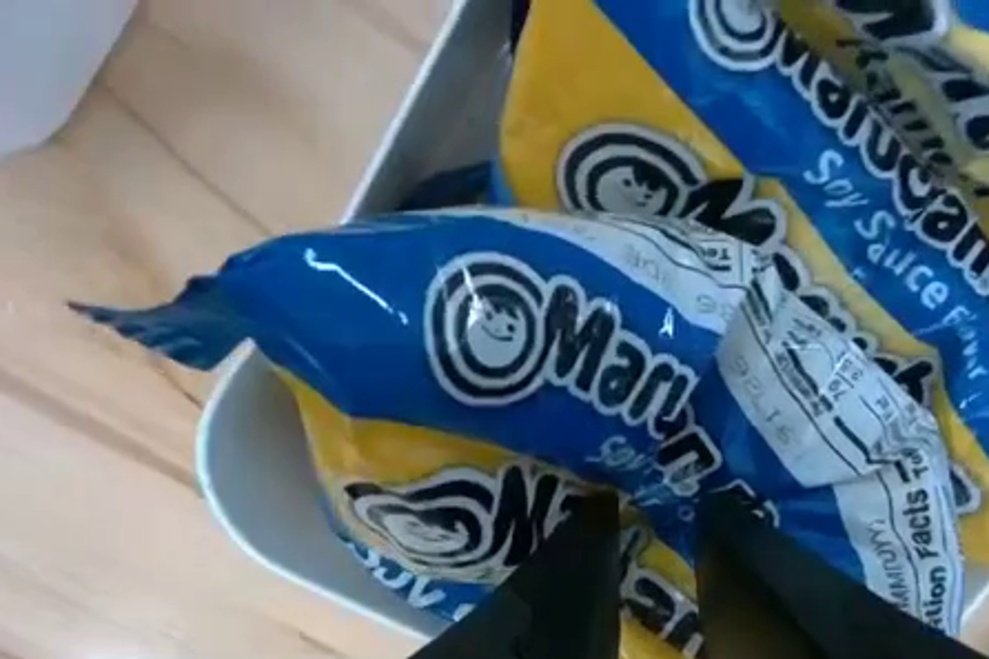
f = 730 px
In the direction the gripper is pointing, how far off is the packet at (684, 118) (centimeters)? -> Along where the gripper points, the separation between its tips and the packet at (684, 118) is 0.8 centimeters.
What translation, sideways and vertical only, points the jaws at the packet at (684, 118) (centimeters)? -> Lining the jaws up with the packet at (684, 118) requires a translation of 0.2 centimeters right and 5.8 centimeters up.
